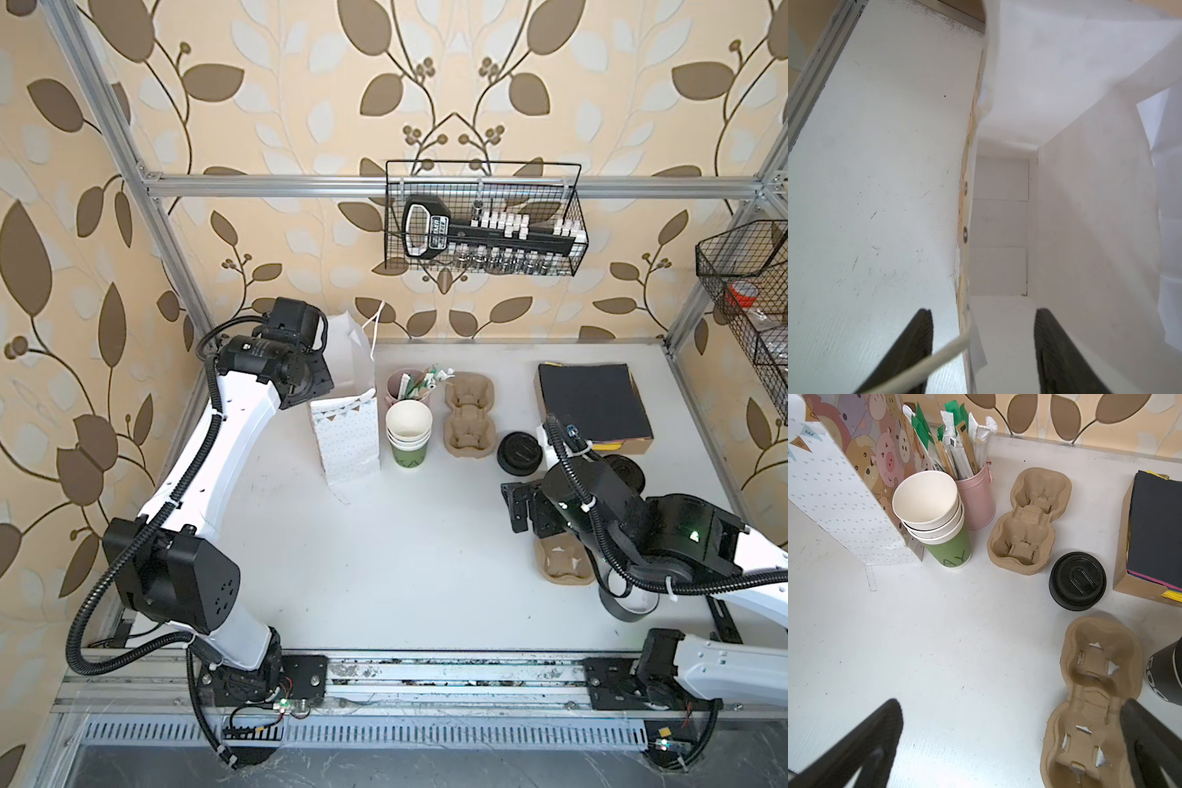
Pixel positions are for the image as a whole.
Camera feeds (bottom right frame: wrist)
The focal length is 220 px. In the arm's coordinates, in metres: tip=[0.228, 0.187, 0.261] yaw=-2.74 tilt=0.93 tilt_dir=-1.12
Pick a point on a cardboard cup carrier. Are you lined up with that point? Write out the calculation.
Cardboard cup carrier: at (1098, 667)
Going straight down, the gripper lands at: (1018, 705)
Gap right in the image: about 0.121 m
Gap up in the image: about 0.049 m
Image right, in the arm's axes = (cos(yaw), sin(yaw)) = (cos(-2.74), sin(-2.74)) = (-0.920, -0.391)
Image up, in the arm's axes = (-sin(yaw), cos(yaw)) = (0.391, -0.920)
Move = gap right * image right + gap up * image up = 0.121 * (-0.920, -0.391) + 0.049 * (0.391, -0.920) = (-0.092, -0.092) m
New position = tip + move = (0.228, 0.187) + (-0.092, -0.092) = (0.136, 0.095) m
Distance to move = sqrt((-0.092)^2 + (-0.092)^2) = 0.130 m
Lined up (within 0.02 m)? 0.130 >= 0.02, so no
